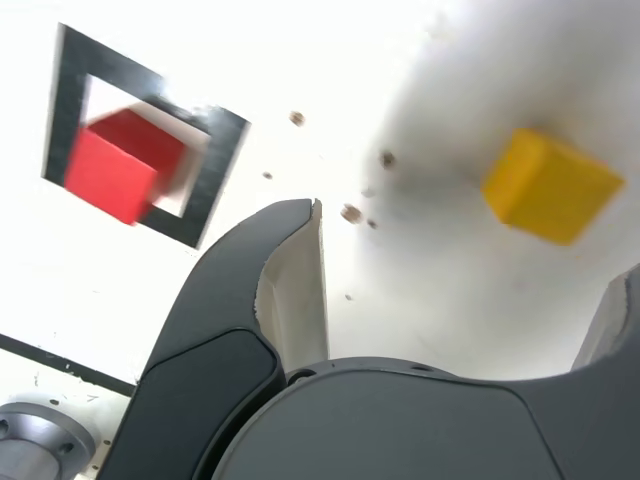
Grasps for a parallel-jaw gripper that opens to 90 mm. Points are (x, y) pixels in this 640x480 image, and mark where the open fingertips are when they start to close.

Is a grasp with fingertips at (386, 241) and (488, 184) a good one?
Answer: No

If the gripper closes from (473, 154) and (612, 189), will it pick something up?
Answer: Yes

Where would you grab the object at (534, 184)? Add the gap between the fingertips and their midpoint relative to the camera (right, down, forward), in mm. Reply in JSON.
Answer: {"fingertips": [[476, 204], [596, 135]], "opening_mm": 64, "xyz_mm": [113, -36, 203]}

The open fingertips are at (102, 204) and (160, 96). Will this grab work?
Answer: Yes

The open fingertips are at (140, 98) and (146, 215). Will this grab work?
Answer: Yes

